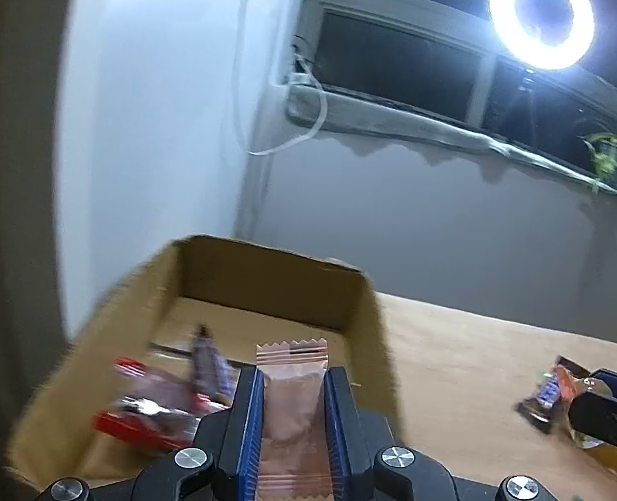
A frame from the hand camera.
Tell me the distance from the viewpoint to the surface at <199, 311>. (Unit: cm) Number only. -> 34.3
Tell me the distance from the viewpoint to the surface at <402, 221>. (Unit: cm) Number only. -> 84.7
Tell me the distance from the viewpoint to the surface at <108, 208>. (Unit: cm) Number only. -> 23.4
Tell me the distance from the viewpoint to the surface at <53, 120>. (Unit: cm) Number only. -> 14.4
